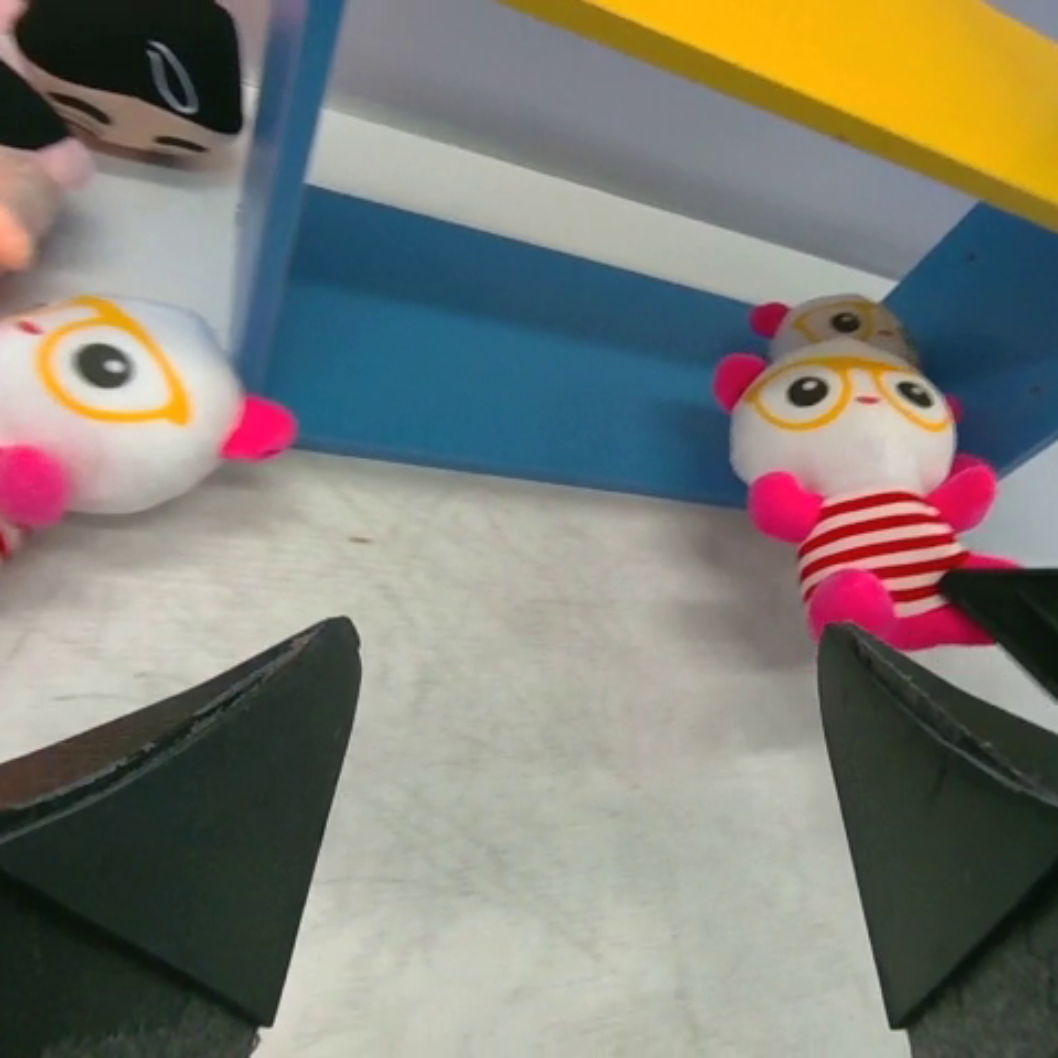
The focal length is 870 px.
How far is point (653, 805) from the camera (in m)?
0.455
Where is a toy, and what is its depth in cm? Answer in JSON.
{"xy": [89, 406], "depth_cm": 33.4}
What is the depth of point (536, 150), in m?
0.714
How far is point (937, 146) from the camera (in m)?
0.359
